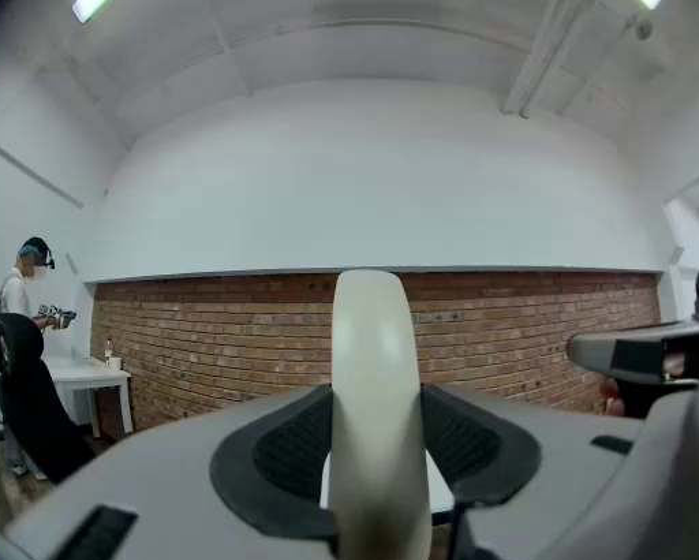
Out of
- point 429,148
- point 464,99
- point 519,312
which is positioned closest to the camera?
point 519,312

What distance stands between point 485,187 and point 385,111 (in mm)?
870

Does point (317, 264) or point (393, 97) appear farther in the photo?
point (393, 97)

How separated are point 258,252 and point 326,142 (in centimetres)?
77.7

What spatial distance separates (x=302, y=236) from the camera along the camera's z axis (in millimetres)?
984

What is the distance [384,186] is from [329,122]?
68.1 cm

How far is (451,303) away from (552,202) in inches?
38.47

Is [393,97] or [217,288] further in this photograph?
[393,97]

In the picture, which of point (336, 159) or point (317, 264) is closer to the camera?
point (317, 264)

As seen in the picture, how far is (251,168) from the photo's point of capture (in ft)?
3.79

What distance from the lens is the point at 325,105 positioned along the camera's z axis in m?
1.27

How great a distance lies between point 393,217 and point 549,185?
1150 millimetres

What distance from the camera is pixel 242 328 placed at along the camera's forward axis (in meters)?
1.05

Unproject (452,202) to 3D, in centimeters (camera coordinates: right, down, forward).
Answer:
(52.6, -40.7, 95.2)

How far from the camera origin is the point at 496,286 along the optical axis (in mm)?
960

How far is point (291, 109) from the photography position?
1298 mm

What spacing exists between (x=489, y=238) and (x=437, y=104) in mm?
1158

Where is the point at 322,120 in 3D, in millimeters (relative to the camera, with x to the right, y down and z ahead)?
(-207, -1078, 1214)

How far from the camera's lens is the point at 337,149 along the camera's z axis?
111.8 centimetres

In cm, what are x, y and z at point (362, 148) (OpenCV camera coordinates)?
(6.0, -77.9, 110.1)

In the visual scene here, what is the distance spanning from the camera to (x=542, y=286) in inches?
36.38

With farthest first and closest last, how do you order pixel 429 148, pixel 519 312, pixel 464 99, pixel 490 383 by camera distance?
pixel 464 99 > pixel 429 148 > pixel 519 312 > pixel 490 383

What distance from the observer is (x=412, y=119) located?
114.7cm
